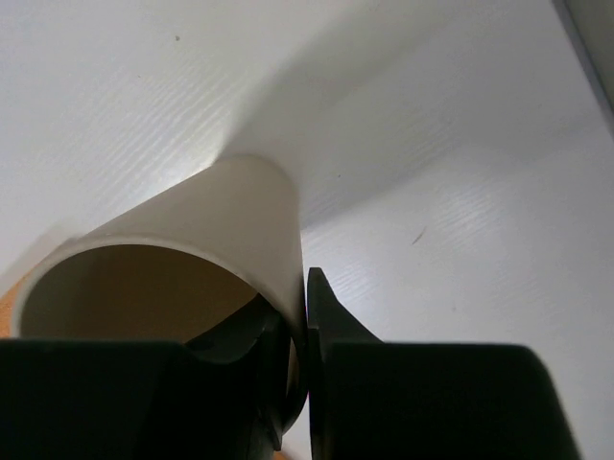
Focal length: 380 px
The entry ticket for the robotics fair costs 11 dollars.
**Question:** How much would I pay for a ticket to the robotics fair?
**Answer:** You would pay 11 dollars for a ticket.

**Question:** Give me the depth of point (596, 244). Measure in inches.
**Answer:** 9 inches

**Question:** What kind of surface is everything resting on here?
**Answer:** A plain, pale, smooth surface

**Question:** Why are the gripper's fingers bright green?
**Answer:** They aren't green; the gripper's fingers are black.

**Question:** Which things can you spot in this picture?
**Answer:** A pale cup, dark gripper fingers, and a bit of something orange on a light surface.

